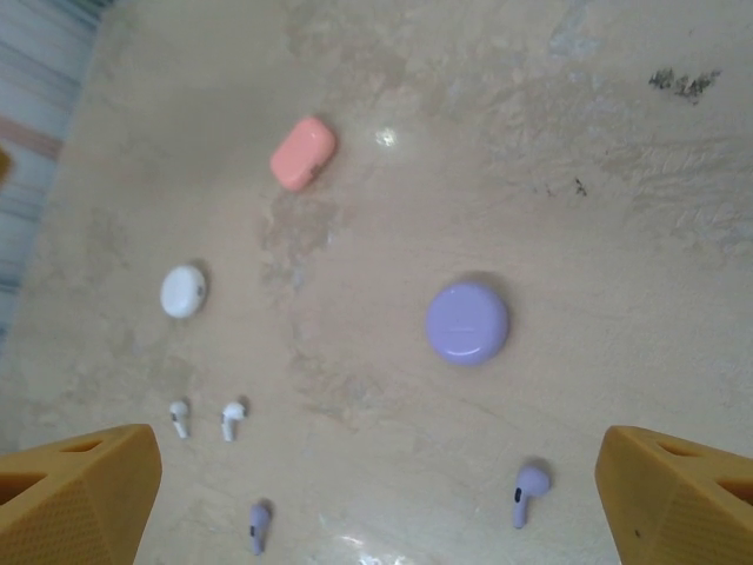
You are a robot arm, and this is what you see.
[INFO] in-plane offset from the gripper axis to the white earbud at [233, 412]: left by 11.4 cm, down by 18.5 cm
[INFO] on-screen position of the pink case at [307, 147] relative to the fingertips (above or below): above
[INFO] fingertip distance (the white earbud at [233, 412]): 30.1 cm
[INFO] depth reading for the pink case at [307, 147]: 37.2 cm
